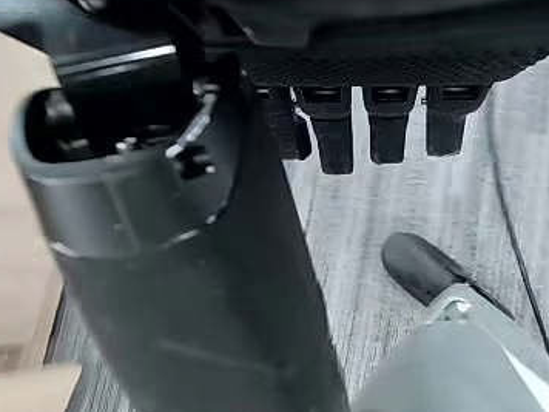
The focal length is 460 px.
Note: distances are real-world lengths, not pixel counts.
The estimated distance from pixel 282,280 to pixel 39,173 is 3.1 centimetres.
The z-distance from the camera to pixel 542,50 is 5.8 centimetres.
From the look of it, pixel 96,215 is 5.2 centimetres from the camera.
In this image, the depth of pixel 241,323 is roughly 6.4 centimetres.
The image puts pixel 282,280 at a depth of 6.5 centimetres.
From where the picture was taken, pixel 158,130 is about 6.0 centimetres away.
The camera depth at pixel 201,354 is 6.6 centimetres.
